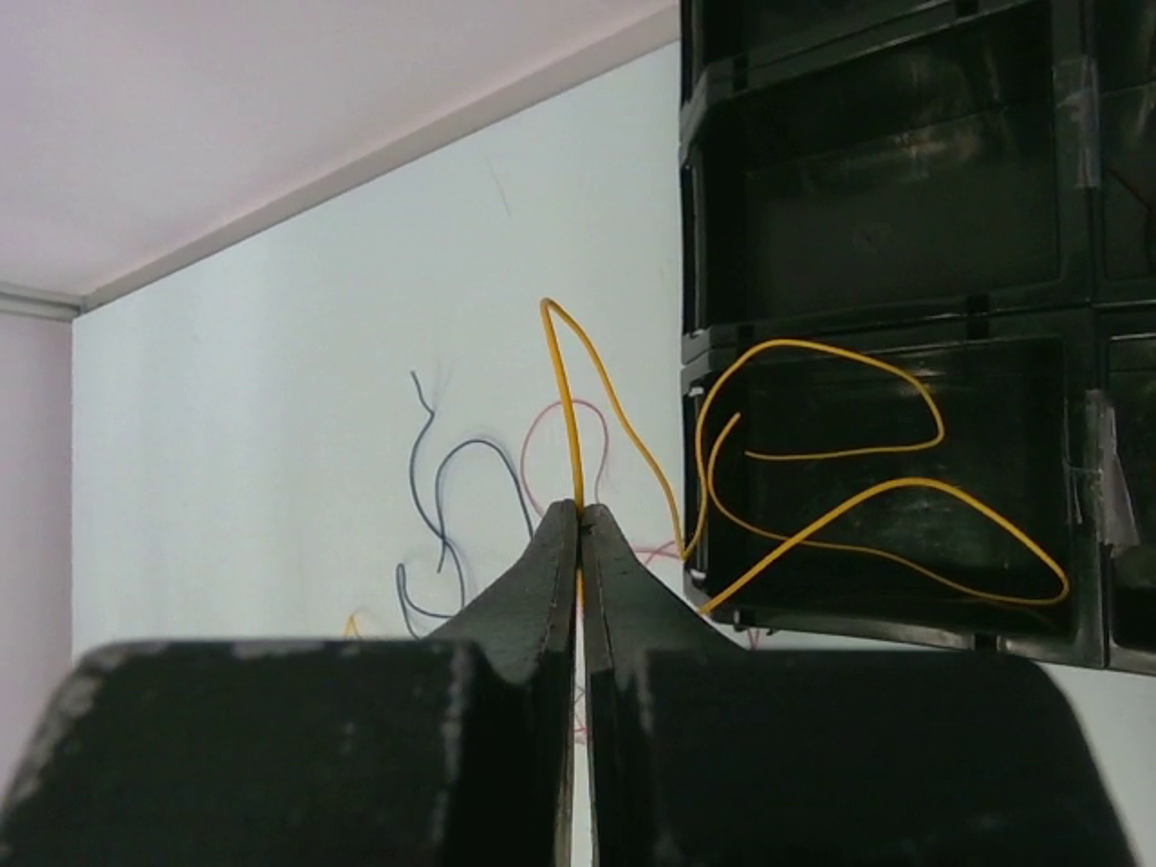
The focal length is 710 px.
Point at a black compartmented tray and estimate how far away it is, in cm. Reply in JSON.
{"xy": [889, 170], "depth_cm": 34.2}
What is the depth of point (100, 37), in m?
0.430
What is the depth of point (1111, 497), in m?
0.229
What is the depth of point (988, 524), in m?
0.315
